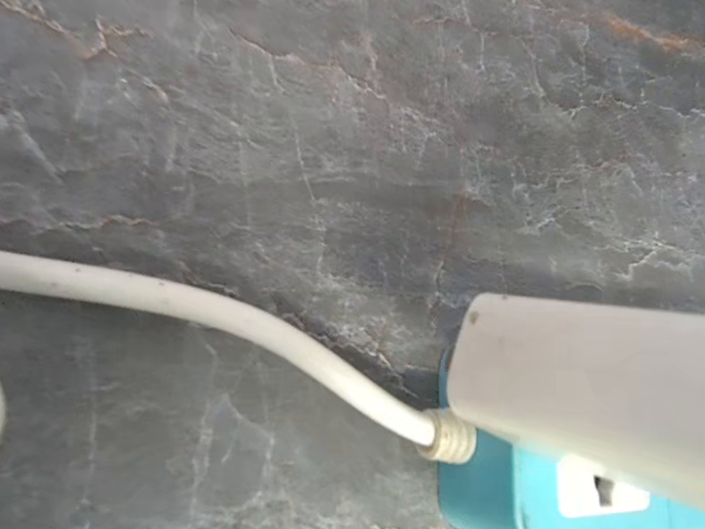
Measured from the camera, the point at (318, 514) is 155 mm away.
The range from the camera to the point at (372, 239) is 174 mm.
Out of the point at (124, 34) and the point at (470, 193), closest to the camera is the point at (124, 34).
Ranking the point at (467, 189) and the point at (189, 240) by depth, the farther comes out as the point at (467, 189).
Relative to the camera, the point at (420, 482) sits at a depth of 170 mm.
